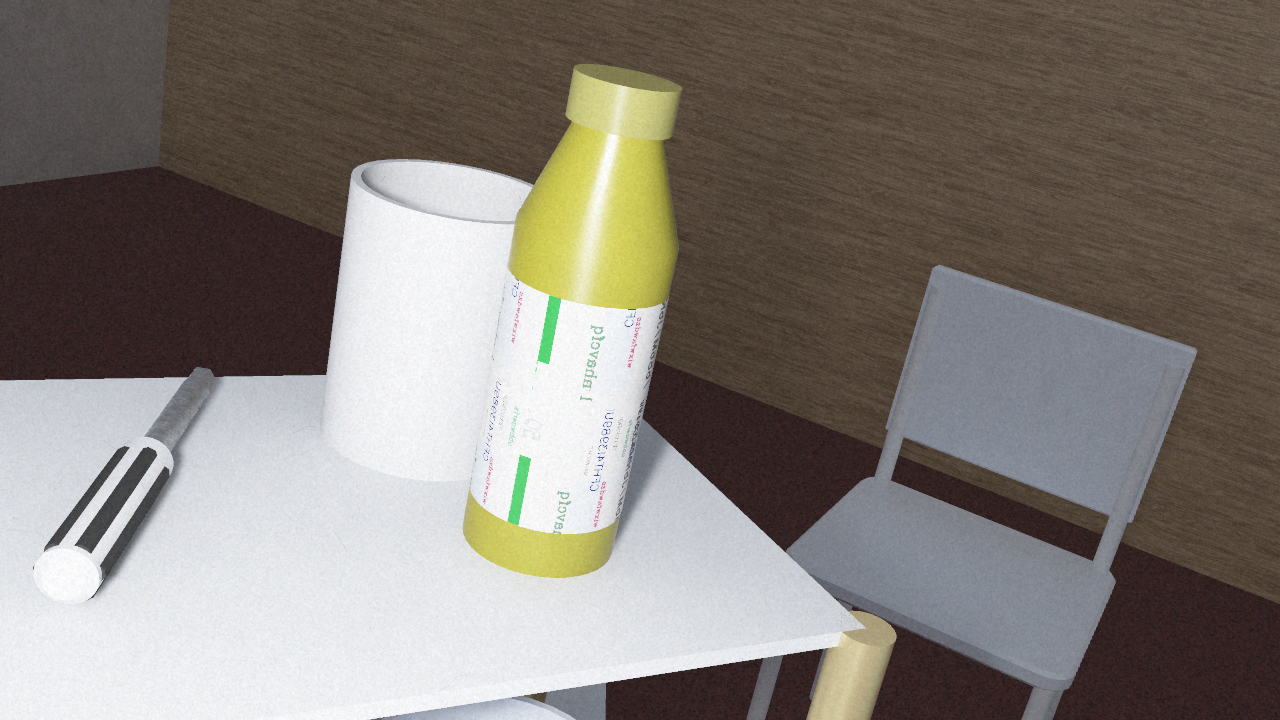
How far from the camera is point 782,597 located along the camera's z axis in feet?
1.312

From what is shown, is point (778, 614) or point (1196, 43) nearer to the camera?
point (778, 614)

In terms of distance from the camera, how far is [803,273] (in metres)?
3.592

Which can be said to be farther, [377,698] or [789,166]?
[789,166]

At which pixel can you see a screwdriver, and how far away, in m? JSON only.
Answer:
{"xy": [117, 501], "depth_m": 0.344}

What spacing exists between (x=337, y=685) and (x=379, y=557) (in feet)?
0.202

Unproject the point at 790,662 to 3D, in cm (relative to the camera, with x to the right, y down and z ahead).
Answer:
(29.0, 58.4, 251.6)

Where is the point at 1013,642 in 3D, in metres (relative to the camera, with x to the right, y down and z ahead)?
(0.525, 0.397, 1.831)

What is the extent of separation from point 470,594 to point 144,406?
0.143 m

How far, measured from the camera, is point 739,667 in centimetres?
246.5

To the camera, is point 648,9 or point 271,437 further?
point 648,9

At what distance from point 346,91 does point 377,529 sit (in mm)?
4018

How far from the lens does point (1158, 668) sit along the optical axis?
278.0 centimetres

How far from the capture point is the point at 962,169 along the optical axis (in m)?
3.319

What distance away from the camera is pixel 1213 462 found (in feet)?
10.468

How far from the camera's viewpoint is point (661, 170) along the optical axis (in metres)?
0.355

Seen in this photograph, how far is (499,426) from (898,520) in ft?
5.989

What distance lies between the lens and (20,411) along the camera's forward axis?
0.412 metres
